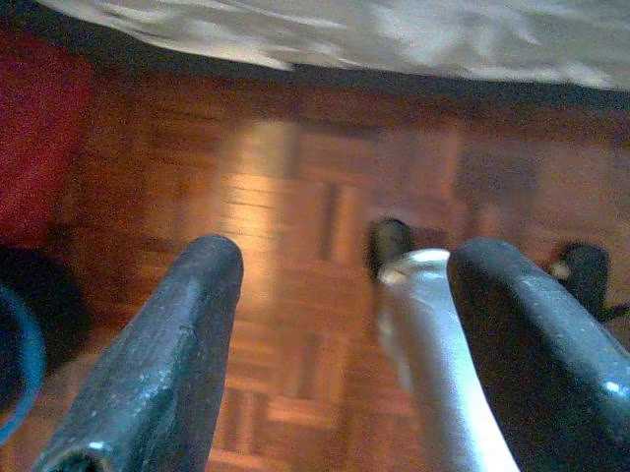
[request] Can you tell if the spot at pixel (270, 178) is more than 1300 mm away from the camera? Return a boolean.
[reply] False
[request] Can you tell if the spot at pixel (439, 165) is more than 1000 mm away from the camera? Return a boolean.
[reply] False
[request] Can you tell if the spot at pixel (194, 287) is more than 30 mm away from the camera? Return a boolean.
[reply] True
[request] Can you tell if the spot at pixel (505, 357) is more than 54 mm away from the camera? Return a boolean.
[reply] True
